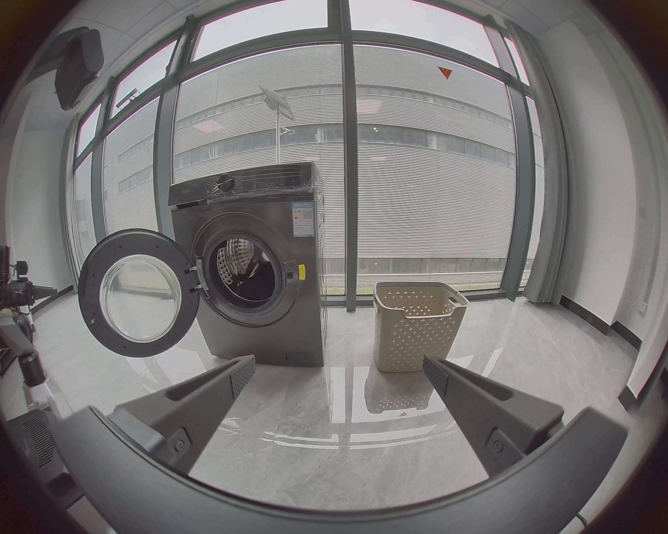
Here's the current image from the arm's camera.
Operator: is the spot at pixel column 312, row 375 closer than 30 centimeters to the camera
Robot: no
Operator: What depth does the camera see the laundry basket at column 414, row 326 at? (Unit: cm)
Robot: The laundry basket at column 414, row 326 sits about 62.4 centimeters away.
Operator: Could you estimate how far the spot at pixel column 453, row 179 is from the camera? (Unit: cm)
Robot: That's 103.3 centimeters.
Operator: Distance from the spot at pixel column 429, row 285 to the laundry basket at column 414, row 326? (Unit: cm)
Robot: Approximately 29.1 centimeters.
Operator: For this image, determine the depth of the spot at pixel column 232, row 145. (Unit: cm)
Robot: The camera is 102.1 centimeters from the spot at pixel column 232, row 145.
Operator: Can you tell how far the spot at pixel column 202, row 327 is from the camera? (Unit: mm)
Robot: Somewhere near 702 millimeters.
